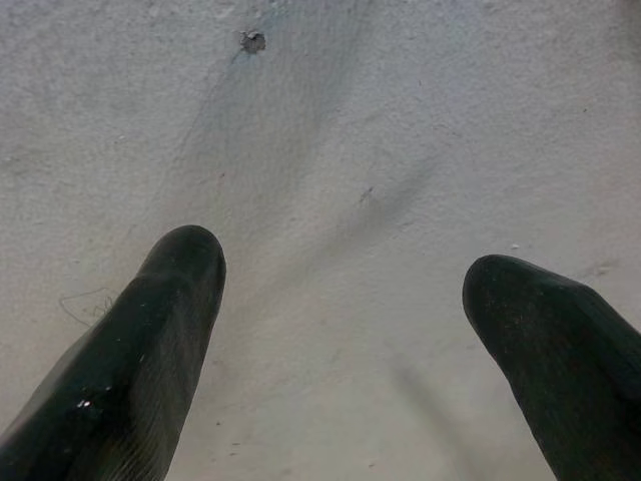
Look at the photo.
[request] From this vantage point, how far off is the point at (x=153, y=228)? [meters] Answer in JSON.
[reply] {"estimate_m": 0.173}
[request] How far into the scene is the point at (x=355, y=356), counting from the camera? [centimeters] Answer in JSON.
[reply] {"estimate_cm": 26.9}
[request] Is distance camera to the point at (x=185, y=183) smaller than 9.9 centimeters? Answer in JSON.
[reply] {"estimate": false}
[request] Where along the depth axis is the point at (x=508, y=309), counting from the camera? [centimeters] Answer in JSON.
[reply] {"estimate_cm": 8.7}
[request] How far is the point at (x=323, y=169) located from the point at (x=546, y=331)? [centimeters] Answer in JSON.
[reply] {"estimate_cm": 11.5}
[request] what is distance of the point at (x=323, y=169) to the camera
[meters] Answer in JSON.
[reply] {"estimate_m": 0.171}
